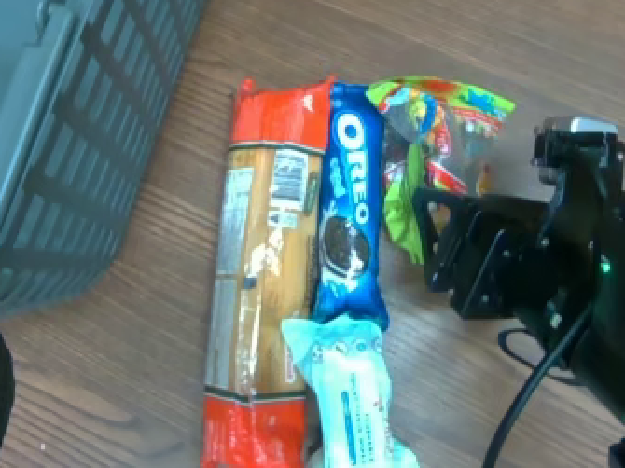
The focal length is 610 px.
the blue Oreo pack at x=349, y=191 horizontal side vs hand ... right
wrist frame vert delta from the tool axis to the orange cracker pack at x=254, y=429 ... down: 27.2 cm
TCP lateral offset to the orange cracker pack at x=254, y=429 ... left: 4.4 cm
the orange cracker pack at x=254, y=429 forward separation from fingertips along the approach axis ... 21.0 cm
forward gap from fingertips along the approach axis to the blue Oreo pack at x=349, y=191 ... 33.2 cm
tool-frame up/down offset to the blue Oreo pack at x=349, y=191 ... down: 15.8 cm
